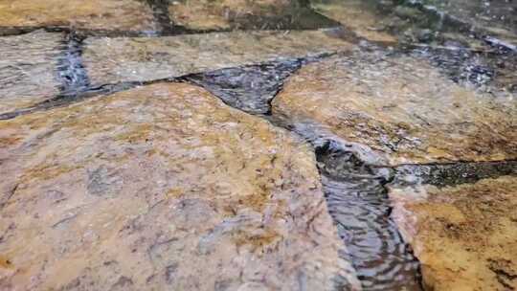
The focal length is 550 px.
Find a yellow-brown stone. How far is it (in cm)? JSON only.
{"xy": [199, 53], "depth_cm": 74.8}
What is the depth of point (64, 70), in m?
0.664
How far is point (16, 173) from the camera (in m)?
0.496
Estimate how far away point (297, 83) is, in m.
0.689
